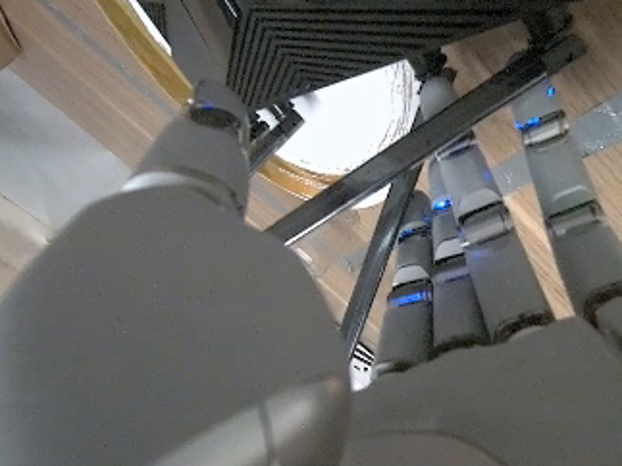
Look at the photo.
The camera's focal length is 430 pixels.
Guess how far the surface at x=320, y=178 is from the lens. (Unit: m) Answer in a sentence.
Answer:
From the lens, the surface at x=320, y=178 is about 0.355 m away.
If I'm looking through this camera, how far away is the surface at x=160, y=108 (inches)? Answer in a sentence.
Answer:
In camera coordinates, the surface at x=160, y=108 has a depth of 17.8 in.
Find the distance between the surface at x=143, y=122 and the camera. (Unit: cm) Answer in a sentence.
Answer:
The depth of the surface at x=143, y=122 is 51.1 cm.
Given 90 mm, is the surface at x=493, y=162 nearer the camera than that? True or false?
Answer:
false
